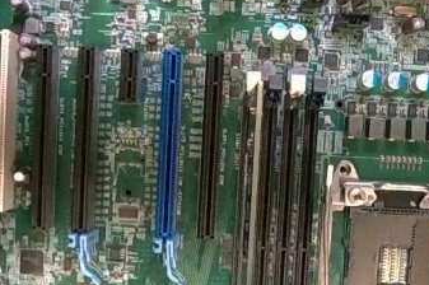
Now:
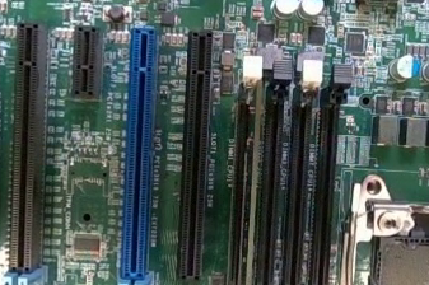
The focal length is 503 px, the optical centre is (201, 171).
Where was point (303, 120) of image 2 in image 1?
[292, 119]
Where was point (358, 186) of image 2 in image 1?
[333, 169]
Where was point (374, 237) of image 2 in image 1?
[346, 207]
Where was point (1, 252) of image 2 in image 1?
[64, 218]
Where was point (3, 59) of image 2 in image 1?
[65, 72]
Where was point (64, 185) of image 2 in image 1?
[111, 168]
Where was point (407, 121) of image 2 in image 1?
[370, 120]
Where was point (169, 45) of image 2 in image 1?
[191, 62]
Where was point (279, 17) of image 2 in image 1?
[274, 41]
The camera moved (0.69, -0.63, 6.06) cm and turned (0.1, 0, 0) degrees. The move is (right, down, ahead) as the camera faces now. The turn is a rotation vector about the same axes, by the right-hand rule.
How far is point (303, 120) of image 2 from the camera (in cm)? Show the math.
Match in image 1: (292, 119)
Lens distortion: small
With the camera's turn undone = (292, 119) rotated by (-0.1, 0, 0) degrees = (292, 120)
Disparity in x = 292 − 303 = -11 px
Pixels from centre = 292 − 201 = 91 px
Depth = (focal length × move right − pixels from centre × move ahead) ÷ disparity = (503 × 0.69 − 91 × 6.06) ÷ (-11) = (347.07 − 551.46) ÷ (-11) = -204.39 ÷ (-11) = 18.6 cm
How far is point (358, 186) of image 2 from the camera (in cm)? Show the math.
Match in image 1: (333, 169)
Lens distortion: small
With the camera's turn undone = (333, 169) rotated by (-0.1, 0, 0) degrees = (333, 170)
Disparity in x = 333 − 358 = -25 px
Pixels from centre = 333 − 201 = 132 px
Depth = (focal length × move right − pixels from centre × move ahead) ÷ disparity = (503 × 0.69 − 132 × 6.06) ÷ (-25) = (347.07 − 799.92) ÷ (-25) = -452.85 ÷ (-25) = 18.1 cm
